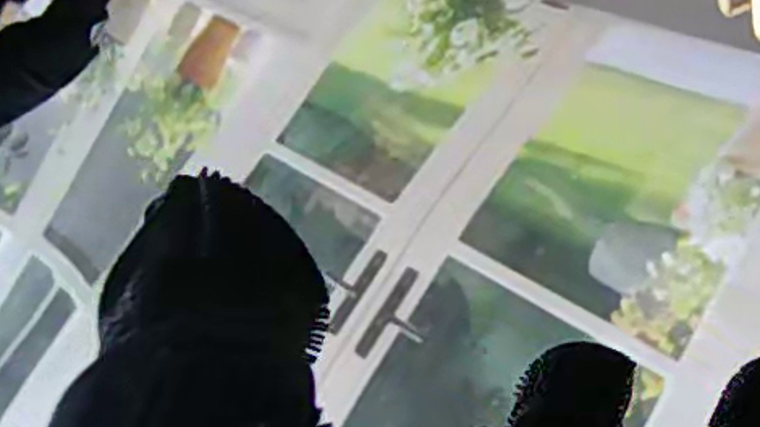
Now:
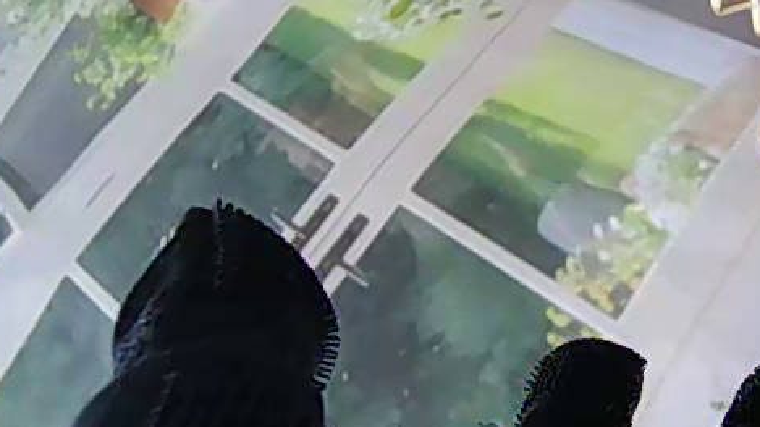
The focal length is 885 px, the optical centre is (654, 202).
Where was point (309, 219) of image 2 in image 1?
[359, 276]
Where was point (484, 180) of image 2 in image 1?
[531, 223]
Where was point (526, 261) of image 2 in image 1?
[579, 304]
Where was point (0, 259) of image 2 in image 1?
[66, 336]
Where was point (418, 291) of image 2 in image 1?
[472, 344]
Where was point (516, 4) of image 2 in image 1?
[550, 40]
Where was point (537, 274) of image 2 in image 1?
[591, 317]
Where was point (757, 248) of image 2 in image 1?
out of view
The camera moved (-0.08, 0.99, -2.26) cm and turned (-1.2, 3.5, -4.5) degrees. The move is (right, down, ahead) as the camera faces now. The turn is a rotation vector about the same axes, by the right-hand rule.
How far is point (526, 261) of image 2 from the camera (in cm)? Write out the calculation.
Match in image 1: (579, 304)
Lens distortion: small
Corrected for the turn = (579, 304) rotated by (1.2, -3.5, 4.5) degrees = (517, 278)
Parallax in y = 278 - 261 = 17 px
Pixels from centre = 278 - 202 = 76 px
Depth = (focal length × move down - pixels from centre × move ahead) / parallax = (885 × 0.99 - 76 × (-2.26)) / 17 = (876.15 - (-171.76)) / 17 = 1047.91 / 17 = 61.6 cm
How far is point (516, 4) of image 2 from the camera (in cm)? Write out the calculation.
Match in image 1: (550, 40)
Lens distortion: small
Corrected for the turn = (550, 40) rotated by (1.2, -3.5, 4.5) degrees = (508, 9)
Parallax in x = 508 - 516 = -8 px, too small to triangulate
Depth ≈ 70.0 cm
